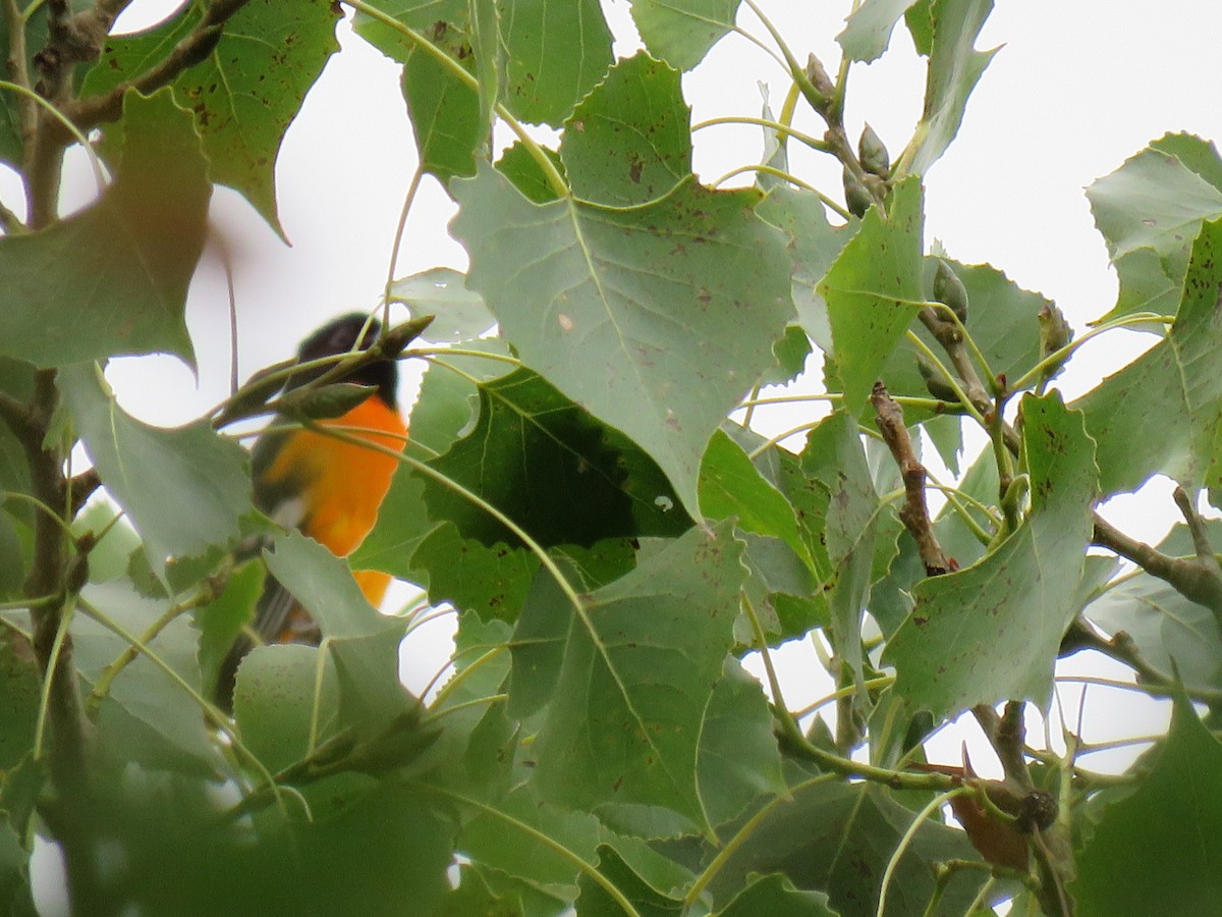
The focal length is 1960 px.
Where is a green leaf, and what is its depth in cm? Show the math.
Location: (634, 305)
Edges: (458, 214), (762, 371)
Apparent size = sqrt((762 - 458)^2 + (371 - 214)^2) = 342 px
Physical size: about 9.1 cm
Distance = focal length * physical size / apparent size = 1960 * 9.1 / 342 = 52.2 cm
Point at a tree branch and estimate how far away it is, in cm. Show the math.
Location: (911, 482)
Edges: (880, 381), (939, 575)
Apparent size = sqrt((939 - 880)^2 + (575 - 381)^2) = 203 px
Physical size: about 6.7 cm
Distance = focal length * physical size / apparent size = 1960 * 6.7 / 203 = 64.7 cm
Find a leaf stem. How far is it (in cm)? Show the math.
Location: (188, 690)
Edges: (78, 597), (286, 809)
Apparent size = sqrt((286 - 78)^2 + (809 - 597)^2) = 297 px
Physical size: about 9.1 cm
Distance = focal length * physical size / apparent size = 1960 * 9.1 / 297 = 60.1 cm
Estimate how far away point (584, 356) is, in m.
0.511
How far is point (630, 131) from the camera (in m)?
0.589
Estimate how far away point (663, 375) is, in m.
0.512
